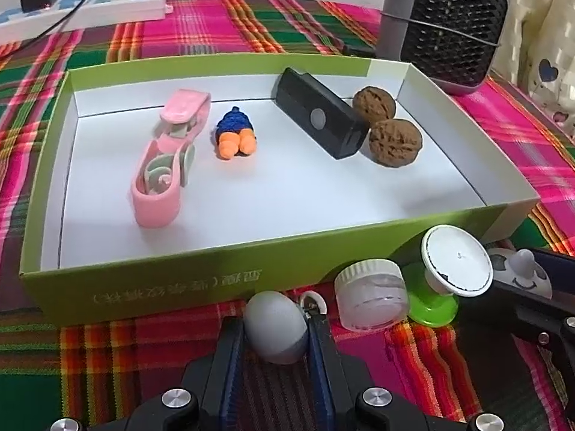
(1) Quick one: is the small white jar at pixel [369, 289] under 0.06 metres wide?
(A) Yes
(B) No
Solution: (A) Yes
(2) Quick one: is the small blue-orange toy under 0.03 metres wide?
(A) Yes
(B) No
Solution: (A) Yes
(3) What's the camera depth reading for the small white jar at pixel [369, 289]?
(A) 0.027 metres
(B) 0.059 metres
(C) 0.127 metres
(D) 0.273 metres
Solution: (C) 0.127 metres
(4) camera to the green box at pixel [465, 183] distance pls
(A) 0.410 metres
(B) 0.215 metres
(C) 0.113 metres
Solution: (B) 0.215 metres
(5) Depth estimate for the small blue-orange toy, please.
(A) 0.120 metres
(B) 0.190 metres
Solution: (B) 0.190 metres
